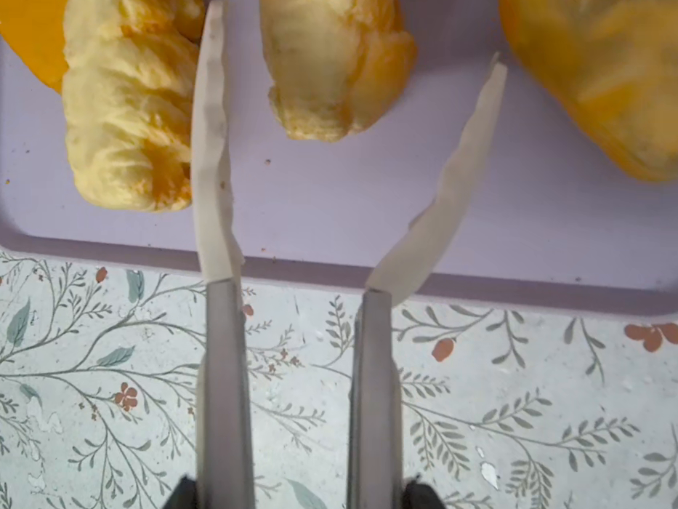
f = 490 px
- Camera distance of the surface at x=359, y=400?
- About 97 millimetres.
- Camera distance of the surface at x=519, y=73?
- About 204 millimetres.
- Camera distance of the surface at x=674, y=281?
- About 195 millimetres.
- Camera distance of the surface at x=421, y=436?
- About 228 millimetres.
